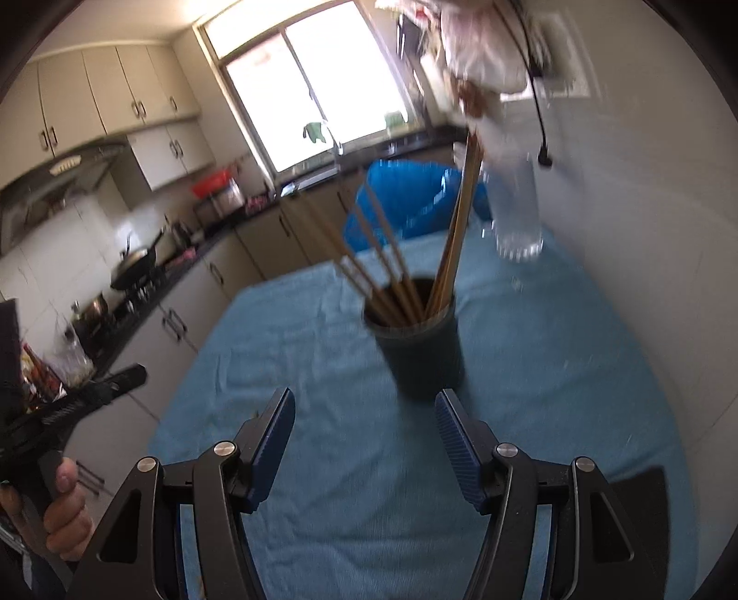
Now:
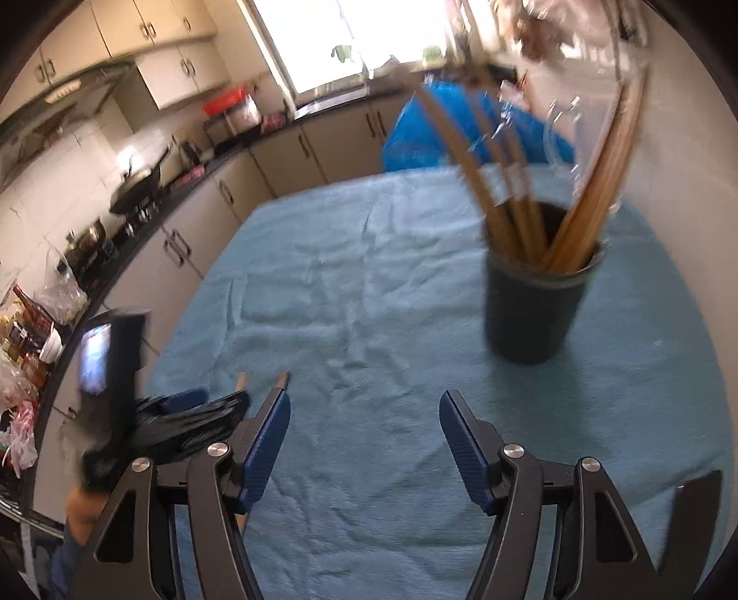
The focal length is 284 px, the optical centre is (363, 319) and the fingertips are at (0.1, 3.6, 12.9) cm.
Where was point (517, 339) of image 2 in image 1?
[421, 383]
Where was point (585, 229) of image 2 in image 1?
[442, 287]
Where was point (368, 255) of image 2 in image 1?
[319, 331]
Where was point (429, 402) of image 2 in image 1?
[353, 436]
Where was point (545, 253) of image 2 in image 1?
[423, 314]
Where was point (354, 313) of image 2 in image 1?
[304, 377]
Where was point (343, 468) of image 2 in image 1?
[292, 486]
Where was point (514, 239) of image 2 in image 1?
[398, 312]
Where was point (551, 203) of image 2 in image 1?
[424, 277]
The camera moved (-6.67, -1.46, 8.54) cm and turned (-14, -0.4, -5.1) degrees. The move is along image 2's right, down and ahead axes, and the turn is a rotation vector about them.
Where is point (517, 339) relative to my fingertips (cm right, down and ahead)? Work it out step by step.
Same point in image 1: (421, 383)
Lens distortion: too large to triangulate
Depth ≈ 17.9 cm
Right of the camera ≈ 10.9 cm
Down from the camera ≈ 1.4 cm
From the fingertips = (right, down, depth) - fingertips = (10.9, 1.4, 17.9) - (0.1, 3.6, 12.9) = (10.8, -2.2, 5.0) cm
Is that point where the fingertips would close? no
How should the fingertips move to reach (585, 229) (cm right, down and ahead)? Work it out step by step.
Same point in image 1: (442, 287)
Lens distortion: too large to triangulate
Depth ≈ 12.9 cm
Right of the camera ≈ 13.7 cm
Down from the camera ≈ -5.6 cm
From the fingertips = (right, down, depth) - fingertips = (13.7, -5.6, 12.9) - (0.1, 3.6, 12.9) = (13.6, -9.2, 0.0) cm
Is that point where the fingertips would close? no
